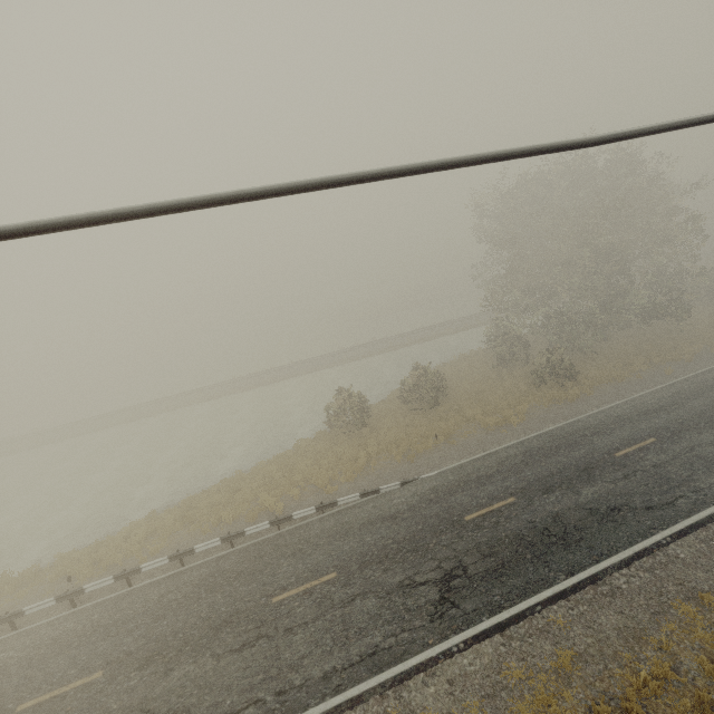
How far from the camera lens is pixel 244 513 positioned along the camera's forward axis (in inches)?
692

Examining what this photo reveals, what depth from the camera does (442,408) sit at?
2356 centimetres

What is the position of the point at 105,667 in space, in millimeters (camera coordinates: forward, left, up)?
(10891, 7674, -9478)

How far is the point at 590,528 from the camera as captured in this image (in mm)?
12000

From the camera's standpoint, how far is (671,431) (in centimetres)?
1603

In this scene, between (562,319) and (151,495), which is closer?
(151,495)

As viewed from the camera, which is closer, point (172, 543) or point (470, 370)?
point (172, 543)

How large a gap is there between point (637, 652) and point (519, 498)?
5707 mm

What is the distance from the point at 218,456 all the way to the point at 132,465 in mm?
8161

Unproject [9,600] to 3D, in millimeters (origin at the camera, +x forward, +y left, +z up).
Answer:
(15219, 14815, -10392)

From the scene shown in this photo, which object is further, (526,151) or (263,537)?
(263,537)

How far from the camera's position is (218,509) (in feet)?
58.6

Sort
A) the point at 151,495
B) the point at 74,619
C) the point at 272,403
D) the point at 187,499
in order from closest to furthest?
the point at 74,619, the point at 187,499, the point at 151,495, the point at 272,403

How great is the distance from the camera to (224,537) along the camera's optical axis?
14.7m

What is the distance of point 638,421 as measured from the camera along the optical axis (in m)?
17.4

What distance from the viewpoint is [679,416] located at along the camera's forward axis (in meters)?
17.0

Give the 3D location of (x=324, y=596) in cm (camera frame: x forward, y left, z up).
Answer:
(1165, 107, -781)

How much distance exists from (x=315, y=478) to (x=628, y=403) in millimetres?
17414

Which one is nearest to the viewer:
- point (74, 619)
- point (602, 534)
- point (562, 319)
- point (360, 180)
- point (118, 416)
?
point (360, 180)
